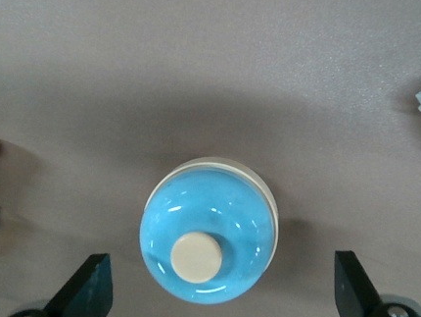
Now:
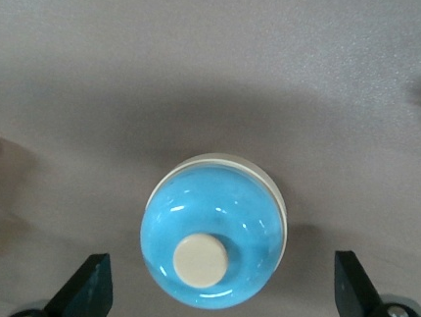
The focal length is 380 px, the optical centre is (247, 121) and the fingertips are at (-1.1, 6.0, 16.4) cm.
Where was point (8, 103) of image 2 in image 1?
[14, 109]
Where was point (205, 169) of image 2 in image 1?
[200, 172]
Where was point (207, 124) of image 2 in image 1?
[203, 129]
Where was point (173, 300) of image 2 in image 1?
[171, 296]
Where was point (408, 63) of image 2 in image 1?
[393, 73]
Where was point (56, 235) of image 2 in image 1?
[59, 234]
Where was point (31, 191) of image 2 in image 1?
[36, 193]
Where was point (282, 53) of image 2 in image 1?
[274, 63]
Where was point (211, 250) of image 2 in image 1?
[206, 248]
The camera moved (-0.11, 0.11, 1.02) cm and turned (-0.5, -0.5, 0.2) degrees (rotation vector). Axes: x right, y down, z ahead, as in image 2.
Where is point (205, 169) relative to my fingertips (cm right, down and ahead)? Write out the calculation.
Match in image 1: (200, 172)
Lens distortion: small
Without the rotation = (200, 172) rotated by (0.5, 0.5, -0.2) degrees = (204, 169)
Parallax in x = 204 − 205 = -1 px, too small to triangulate
Depth by eye ≈ 15.2 cm
Right of the camera = (x − centre x) × depth ÷ focal length = (205 − 247) × 15.2 ÷ 380 = -1.7 cm
Down from the camera = (y − centre y) × depth ÷ focal length = (169 − 121) × 15.2 ÷ 380 = 1.9 cm
Offset = (right, down, depth) − fingertips = (-1.7, 1.9, 15.2) − (-1.1, 6.0, 16.4) = (-0.6, -4.1, -1.2) cm
Between the fingers? no
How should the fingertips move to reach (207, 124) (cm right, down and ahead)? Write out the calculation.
Match in image 1: (203, 129)
Lens distortion: small
Without the rotation = (203, 129) rotated by (0.5, 0.5, -0.2) degrees = (206, 126)
Parallax in y = 126 − 124 = 2 px, too small to triangulate
Depth by eye ≈ 17.3 cm
Right of the camera = (x − centre x) × depth ÷ focal length = (207 − 247) × 17.3 ÷ 380 = -1.8 cm
Down from the camera = (y − centre y) × depth ÷ focal length = (124 − 121) × 17.3 ÷ 380 = 0.1 cm
Offset = (right, down, depth) − fingertips = (-1.8, 0.1, 17.3) − (-1.1, 6.0, 16.4) = (-0.7, -5.9, 0.9) cm
Between the fingers? no
